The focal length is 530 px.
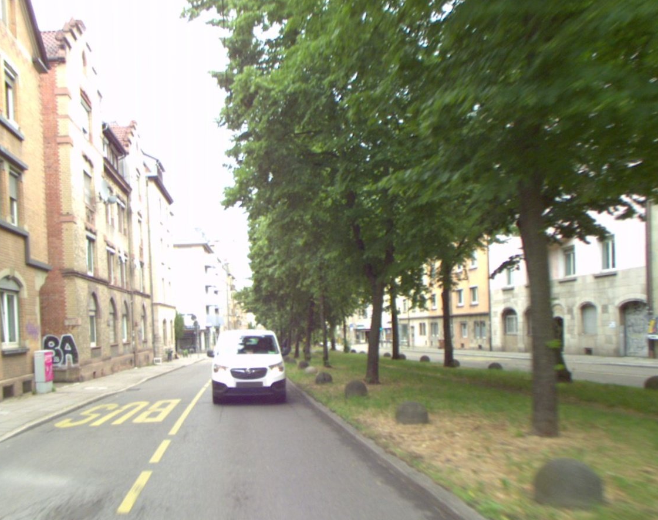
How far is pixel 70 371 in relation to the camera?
19.7m

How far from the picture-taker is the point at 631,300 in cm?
2823

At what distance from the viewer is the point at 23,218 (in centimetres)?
1559

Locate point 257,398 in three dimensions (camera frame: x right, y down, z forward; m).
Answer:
(-2.04, 3.83, 14.35)

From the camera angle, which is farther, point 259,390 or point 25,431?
point 259,390

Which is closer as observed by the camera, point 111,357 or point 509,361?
point 111,357

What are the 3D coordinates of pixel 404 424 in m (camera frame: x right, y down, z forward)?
(1.06, 2.46, 8.02)

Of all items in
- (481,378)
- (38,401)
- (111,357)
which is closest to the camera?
(38,401)

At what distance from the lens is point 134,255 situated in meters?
32.0

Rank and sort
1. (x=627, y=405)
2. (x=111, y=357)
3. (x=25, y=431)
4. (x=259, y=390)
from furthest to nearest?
(x=111, y=357), (x=259, y=390), (x=627, y=405), (x=25, y=431)

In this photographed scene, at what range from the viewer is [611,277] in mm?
29735

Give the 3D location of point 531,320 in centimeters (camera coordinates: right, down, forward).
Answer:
(225, 74, 670)

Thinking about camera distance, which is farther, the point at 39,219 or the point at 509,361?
the point at 509,361

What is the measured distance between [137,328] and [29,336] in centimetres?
1684

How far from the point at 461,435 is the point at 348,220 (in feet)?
21.2

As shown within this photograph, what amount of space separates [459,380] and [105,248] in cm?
1744

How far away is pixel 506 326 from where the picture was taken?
40867mm

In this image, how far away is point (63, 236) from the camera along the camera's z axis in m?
20.3

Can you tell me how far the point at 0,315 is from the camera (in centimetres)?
1379

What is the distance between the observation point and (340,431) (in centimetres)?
885

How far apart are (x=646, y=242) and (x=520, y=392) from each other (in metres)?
17.3

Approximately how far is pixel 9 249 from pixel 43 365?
3.75 m

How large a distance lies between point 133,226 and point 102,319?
1009 cm
